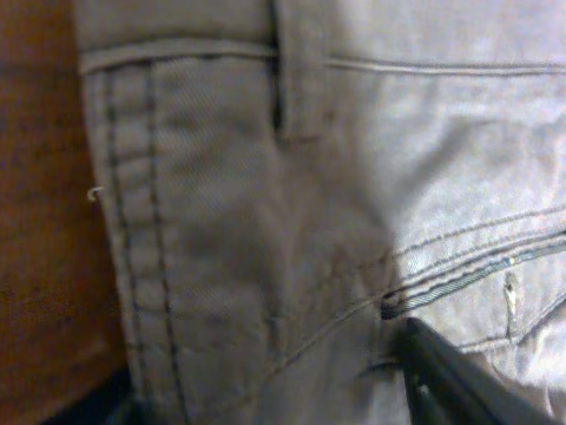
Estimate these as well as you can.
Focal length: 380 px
nearest to cam (the surface at x=412, y=137|the surface at x=60, y=203) = surface at x=60, y=203
the surface at x=215, y=175 depth from viewpoint (centimetres) = 6.5
the surface at x=0, y=318 depth from viewpoint (centimetres) = 7.0
range the surface at x=215, y=175 to the surface at x=60, y=203 (centimetres) = 3.1
the surface at x=231, y=393 distance to camera (centimetres) = 7.0
viewer distance to the surface at x=442, y=185 (centimetres) = 10.0
